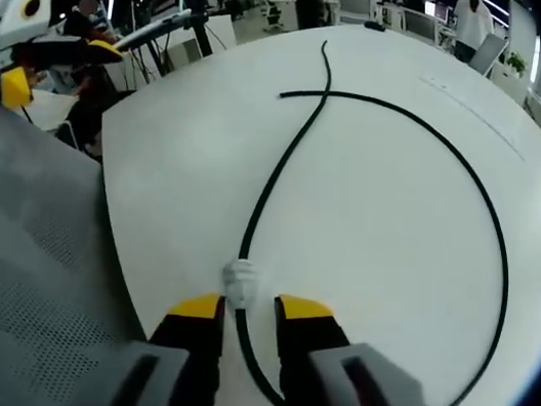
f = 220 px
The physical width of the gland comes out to two centimetres.
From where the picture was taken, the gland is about fourteen centimetres away.
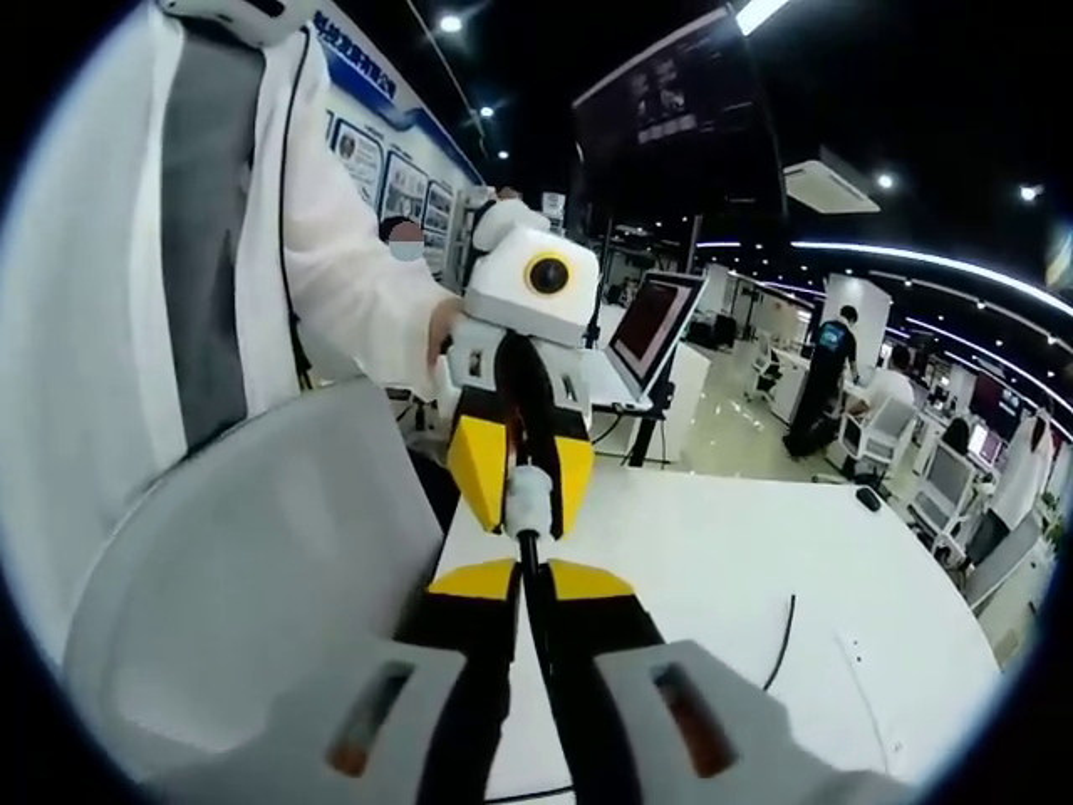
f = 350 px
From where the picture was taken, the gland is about thirteen centimetres away.
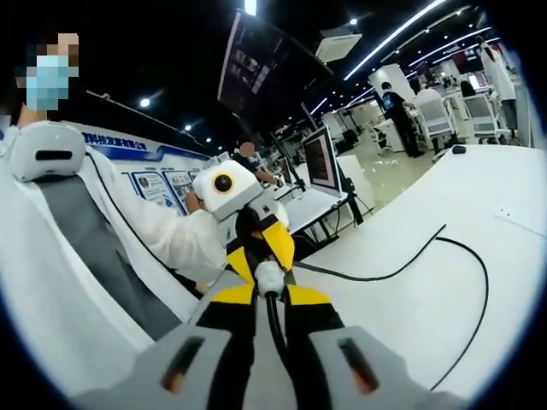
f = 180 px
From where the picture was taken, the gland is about twelve centimetres away.
